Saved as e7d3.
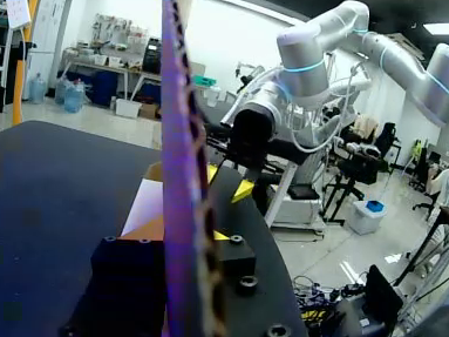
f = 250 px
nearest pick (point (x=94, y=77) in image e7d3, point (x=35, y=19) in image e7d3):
point (x=35, y=19) in image e7d3
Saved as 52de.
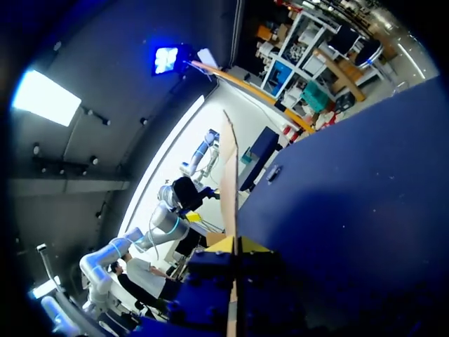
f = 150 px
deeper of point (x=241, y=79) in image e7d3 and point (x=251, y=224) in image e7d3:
point (x=241, y=79) in image e7d3
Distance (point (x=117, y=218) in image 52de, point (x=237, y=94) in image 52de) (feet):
15
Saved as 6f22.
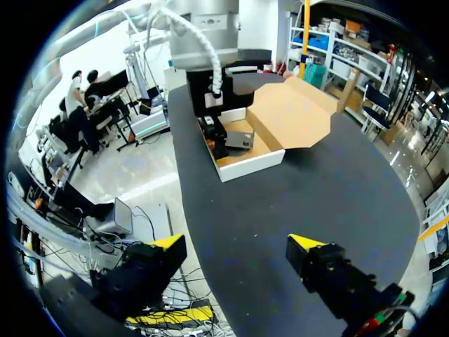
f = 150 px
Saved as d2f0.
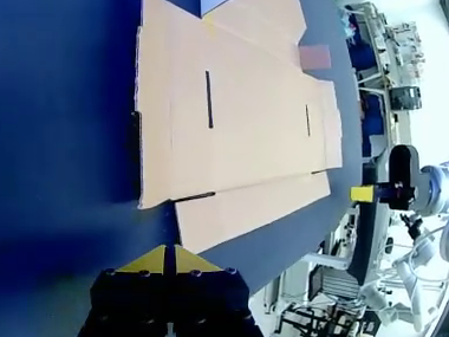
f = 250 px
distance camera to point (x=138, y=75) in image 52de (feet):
5
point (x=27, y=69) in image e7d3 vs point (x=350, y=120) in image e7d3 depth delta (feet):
3
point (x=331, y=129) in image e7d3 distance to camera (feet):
6
